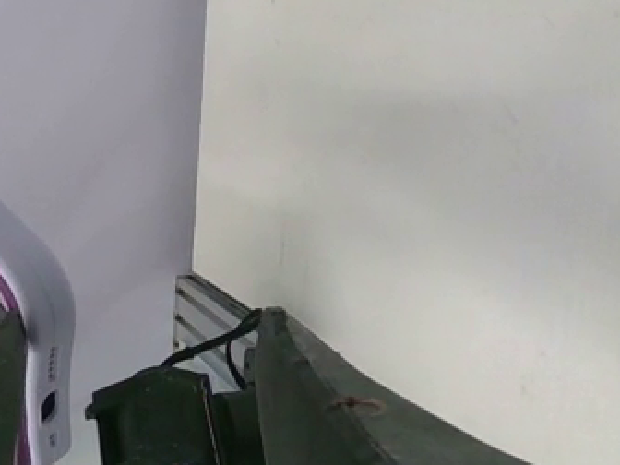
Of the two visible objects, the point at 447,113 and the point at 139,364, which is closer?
the point at 447,113

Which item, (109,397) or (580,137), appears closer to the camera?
(580,137)

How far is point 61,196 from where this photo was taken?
2.556ft

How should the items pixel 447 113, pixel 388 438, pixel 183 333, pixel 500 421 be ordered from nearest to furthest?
pixel 388 438 < pixel 500 421 < pixel 447 113 < pixel 183 333

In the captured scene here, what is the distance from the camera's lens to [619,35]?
13.52 inches

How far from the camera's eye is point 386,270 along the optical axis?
1.620 feet

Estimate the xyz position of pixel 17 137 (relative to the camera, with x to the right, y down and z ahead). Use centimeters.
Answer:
(-28.8, -9.4, 74.8)

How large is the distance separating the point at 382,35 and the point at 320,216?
0.437 ft

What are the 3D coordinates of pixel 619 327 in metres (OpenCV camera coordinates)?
(0.119, 0.037, 0.344)

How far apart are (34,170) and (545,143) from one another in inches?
21.14

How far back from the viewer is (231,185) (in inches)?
28.31

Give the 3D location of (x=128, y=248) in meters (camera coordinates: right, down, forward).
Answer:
(-0.192, 0.017, 0.822)

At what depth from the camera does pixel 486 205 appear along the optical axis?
0.414 metres

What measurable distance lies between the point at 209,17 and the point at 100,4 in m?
0.108

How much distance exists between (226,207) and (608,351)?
436 mm

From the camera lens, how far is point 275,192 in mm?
633

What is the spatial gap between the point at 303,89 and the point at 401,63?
125 mm

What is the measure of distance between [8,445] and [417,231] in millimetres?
362

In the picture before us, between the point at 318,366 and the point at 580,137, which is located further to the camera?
the point at 580,137

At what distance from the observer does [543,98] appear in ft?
1.243

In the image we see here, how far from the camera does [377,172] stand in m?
0.502

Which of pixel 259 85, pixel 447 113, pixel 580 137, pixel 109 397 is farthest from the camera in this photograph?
pixel 259 85

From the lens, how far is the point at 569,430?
0.367m
